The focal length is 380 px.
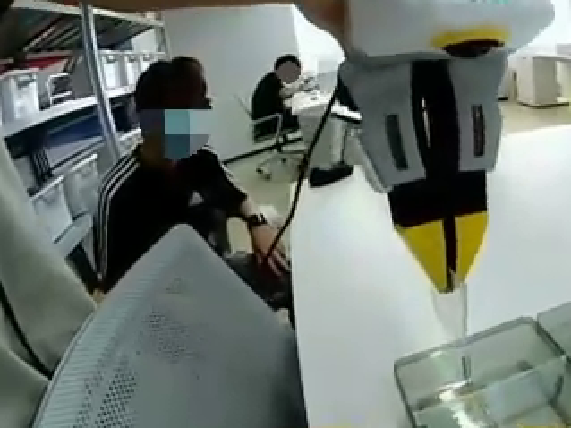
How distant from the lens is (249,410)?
291 mm

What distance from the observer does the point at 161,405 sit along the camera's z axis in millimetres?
238

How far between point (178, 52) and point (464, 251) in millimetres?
4610

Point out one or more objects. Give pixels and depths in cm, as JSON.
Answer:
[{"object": "divider", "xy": [455, 308], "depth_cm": 20.3}]

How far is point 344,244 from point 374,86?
0.38 m

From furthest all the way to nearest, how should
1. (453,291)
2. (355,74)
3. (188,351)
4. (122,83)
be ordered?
1. (122,83)
2. (188,351)
3. (453,291)
4. (355,74)

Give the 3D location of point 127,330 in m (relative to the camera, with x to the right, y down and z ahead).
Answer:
(-0.124, 0.078, 0.257)

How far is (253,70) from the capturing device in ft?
13.51

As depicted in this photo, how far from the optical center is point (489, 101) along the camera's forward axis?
0.16 metres

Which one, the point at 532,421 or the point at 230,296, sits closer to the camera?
the point at 532,421

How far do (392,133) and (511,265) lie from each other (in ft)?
0.97

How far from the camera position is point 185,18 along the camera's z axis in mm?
3970

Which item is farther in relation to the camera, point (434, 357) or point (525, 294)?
point (525, 294)

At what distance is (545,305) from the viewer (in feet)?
0.95

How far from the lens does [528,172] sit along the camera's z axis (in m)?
0.57

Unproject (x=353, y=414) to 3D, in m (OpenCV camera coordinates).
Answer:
(0.046, 0.160, 0.271)

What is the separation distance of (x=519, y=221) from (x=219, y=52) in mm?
4250

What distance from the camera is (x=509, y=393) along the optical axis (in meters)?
0.19
